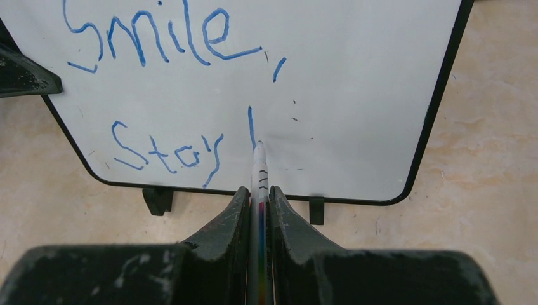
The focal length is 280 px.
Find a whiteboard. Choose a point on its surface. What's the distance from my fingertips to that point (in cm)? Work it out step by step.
Where the fingertips would meet: at (262, 192), depth ≈ 14.9 cm
Whiteboard: at (202, 76), depth ≈ 19.6 cm
Ahead = object depth − fingertip depth = 19.6 − 14.9 = 4.7 cm
Right of the fingertips ≈ -4.4 cm
Down from the fingertips ≈ -7.6 cm
Total distance = √(ahead² + right² + down²) = √(4.7² + (-4.4)² + (-7.6)²) = 10.0 cm
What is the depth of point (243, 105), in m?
0.20
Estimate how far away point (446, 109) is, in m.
0.28
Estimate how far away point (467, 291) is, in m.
0.03
